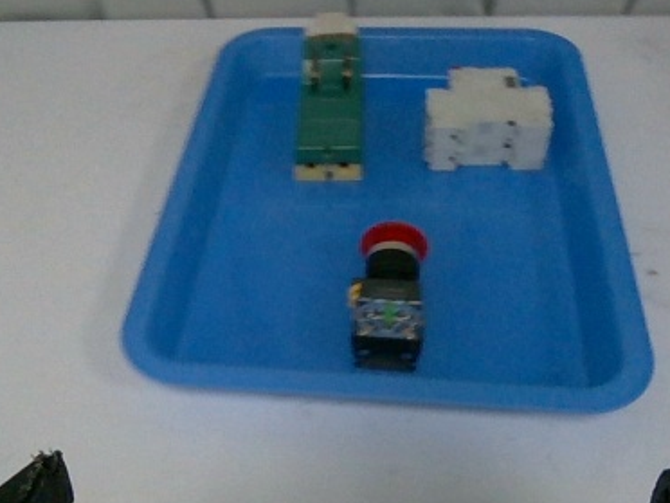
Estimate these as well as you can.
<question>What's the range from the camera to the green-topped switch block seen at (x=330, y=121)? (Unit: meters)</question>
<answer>0.490m</answer>
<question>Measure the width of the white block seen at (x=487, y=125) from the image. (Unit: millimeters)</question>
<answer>79mm</answer>
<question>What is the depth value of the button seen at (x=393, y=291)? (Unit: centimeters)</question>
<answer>37.8cm</answer>
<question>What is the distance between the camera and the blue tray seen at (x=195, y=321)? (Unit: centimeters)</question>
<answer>42.0cm</answer>
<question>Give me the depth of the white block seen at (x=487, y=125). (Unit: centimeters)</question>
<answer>46.5cm</answer>
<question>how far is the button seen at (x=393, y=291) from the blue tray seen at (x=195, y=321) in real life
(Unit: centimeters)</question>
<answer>11.8cm</answer>
